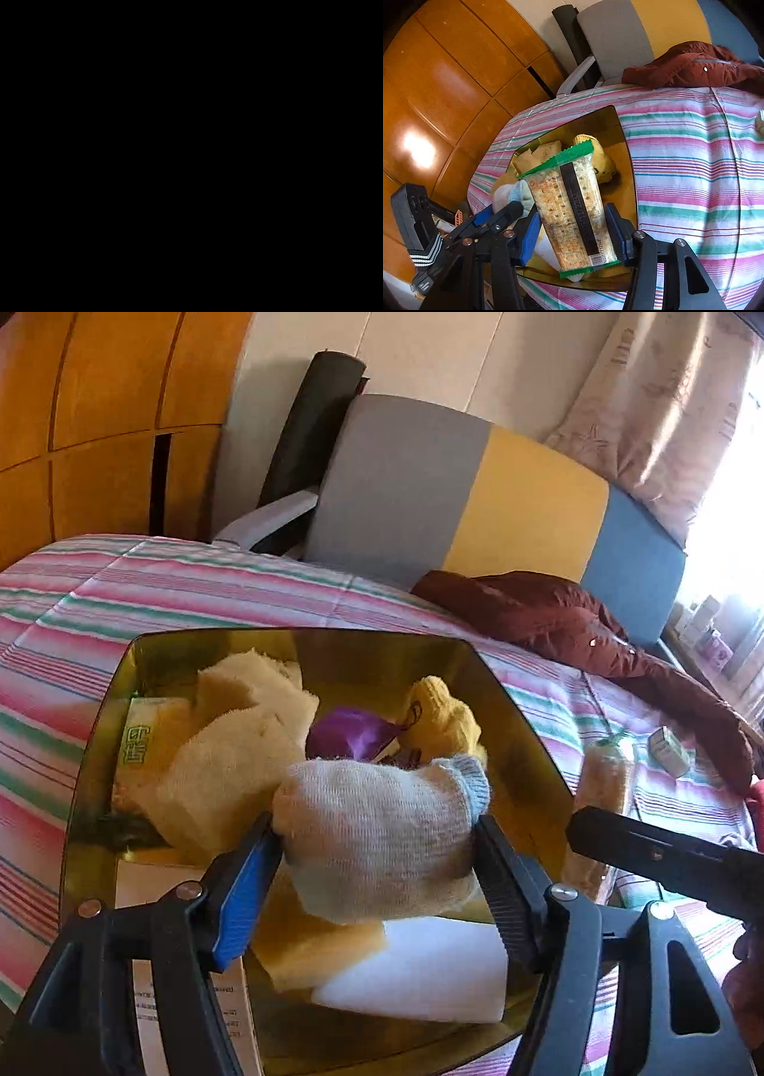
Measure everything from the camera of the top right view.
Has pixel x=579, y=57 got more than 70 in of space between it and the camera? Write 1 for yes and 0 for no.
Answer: 0
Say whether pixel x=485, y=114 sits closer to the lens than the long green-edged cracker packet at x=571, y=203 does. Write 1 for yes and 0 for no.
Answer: 0
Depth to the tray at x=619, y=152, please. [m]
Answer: 0.245 m
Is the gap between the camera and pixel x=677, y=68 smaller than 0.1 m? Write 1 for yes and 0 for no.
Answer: 0
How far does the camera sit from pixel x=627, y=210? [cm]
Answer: 18.6 cm
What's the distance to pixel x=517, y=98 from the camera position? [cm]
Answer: 92.1 cm
